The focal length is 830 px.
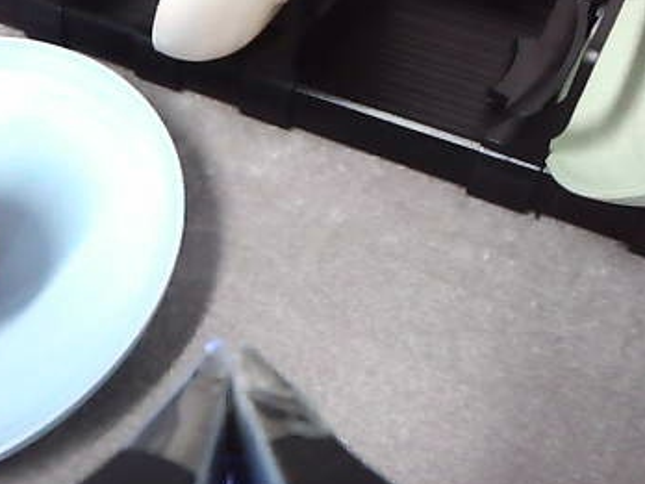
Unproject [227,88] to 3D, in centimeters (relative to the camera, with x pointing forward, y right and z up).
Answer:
(35.0, -4.0, 6.5)

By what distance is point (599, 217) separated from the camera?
1.031 feet

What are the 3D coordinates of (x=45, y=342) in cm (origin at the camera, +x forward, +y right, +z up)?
(28.8, -9.7, -3.6)

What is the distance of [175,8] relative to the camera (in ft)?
0.839

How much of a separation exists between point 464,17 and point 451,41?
0.017 meters

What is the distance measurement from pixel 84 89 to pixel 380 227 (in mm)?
135

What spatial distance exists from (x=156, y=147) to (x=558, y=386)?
16.7cm

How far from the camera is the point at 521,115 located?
31.5 centimetres

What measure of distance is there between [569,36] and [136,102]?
17.3 centimetres

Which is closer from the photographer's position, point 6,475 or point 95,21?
point 6,475

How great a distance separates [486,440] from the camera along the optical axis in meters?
0.277

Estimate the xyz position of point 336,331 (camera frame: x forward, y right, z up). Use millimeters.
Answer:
(298, 5, -31)

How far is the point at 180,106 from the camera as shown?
0.359 metres

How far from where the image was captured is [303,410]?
0.358 ft

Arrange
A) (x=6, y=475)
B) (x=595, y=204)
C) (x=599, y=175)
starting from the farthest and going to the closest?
(x=595, y=204)
(x=599, y=175)
(x=6, y=475)

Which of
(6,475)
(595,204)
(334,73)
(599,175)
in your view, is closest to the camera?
(6,475)

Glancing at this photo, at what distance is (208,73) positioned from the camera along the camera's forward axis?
34.7 centimetres

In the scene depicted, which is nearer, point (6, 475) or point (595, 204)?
point (6, 475)

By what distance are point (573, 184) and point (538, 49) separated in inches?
3.30

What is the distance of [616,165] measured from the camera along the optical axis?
0.296m

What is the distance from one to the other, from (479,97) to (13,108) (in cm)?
19.6

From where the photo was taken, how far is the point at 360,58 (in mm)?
365

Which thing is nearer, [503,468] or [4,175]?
[503,468]
